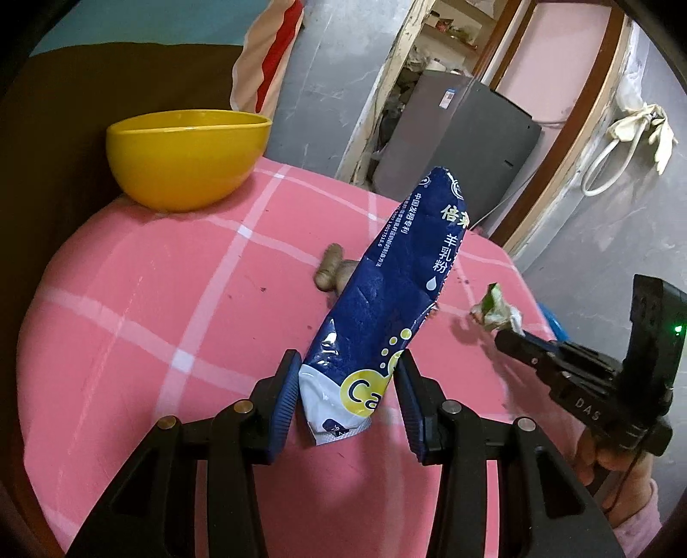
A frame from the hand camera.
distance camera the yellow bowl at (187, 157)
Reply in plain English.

Looks like 12.1 cm.

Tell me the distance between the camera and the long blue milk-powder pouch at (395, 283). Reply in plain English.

12.3 cm or so.

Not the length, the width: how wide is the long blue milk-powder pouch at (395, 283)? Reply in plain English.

Roughly 4.1 cm.

